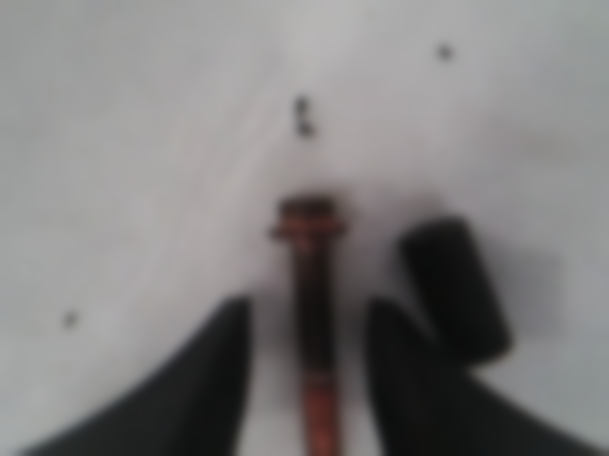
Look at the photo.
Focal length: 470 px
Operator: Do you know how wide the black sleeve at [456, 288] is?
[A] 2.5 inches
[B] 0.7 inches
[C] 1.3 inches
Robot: [B] 0.7 inches
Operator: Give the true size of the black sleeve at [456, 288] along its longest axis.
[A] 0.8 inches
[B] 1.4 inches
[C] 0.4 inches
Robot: [B] 1.4 inches
